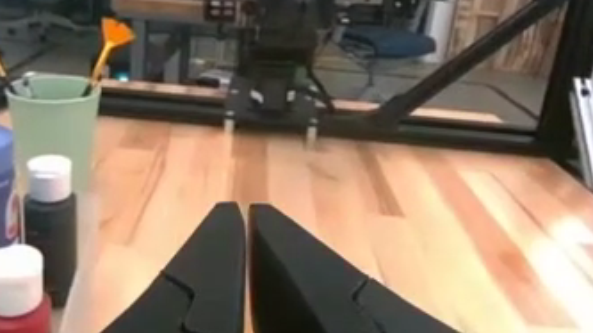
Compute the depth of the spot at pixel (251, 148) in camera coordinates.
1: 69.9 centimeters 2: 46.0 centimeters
1
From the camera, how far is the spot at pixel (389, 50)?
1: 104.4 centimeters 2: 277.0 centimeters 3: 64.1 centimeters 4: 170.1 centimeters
2
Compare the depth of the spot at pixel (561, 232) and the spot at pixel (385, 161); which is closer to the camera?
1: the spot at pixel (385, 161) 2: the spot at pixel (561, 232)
2
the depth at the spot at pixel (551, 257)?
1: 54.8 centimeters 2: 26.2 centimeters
1
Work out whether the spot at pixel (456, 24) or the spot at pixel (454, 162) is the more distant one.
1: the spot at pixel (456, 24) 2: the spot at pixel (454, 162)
1
